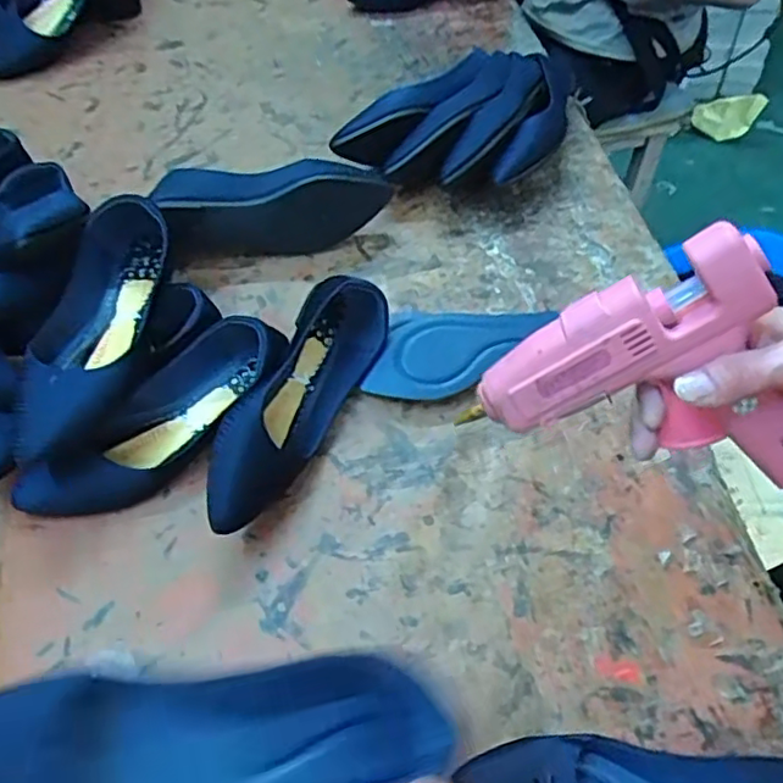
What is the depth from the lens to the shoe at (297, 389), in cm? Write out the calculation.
Edges: (374, 285), (209, 525)
Actual span across the view ≈ 25.2 cm
Apparent span = √((374 − 209)² + (525 − 285)²) = 291 px
Focal length ≈ 700 px
Depth = focal length × actual span ÷ apparent span = 700 × 25.2 ÷ 291 = 60.6 cm
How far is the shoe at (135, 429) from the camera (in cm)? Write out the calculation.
Edges: (38, 516), (280, 331)
Actual span across the view ≈ 26.8 cm
Apparent span = √((280 − 38)² + (516 − 331)²) = 305 px
Depth = focal length × actual span ÷ apparent span = 700 × 26.8 ÷ 305 = 61.5 cm
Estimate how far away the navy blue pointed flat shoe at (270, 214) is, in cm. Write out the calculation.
Edges: (151, 200), (390, 185)
Actual span across the view ≈ 25.4 cm
Apparent span = √((390 − 151)² + (200 − 185)²) = 239 px
Depth = focal length × actual span ÷ apparent span = 700 × 25.4 ÷ 239 = 74.4 cm
